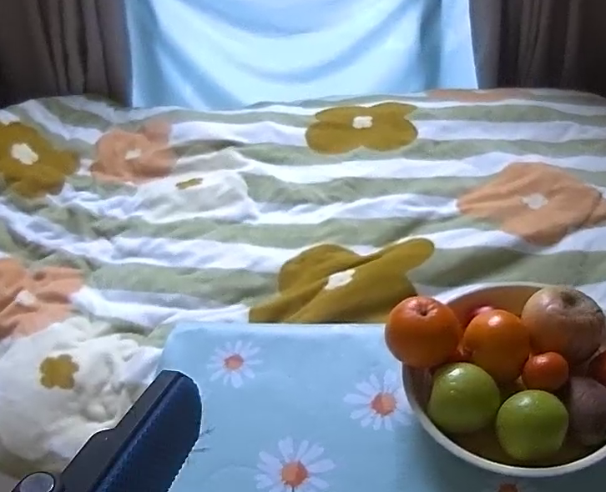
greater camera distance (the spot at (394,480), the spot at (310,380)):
The spot at (310,380).
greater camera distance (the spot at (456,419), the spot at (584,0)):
The spot at (584,0).
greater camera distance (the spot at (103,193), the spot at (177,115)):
The spot at (177,115).
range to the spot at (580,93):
1275 mm.
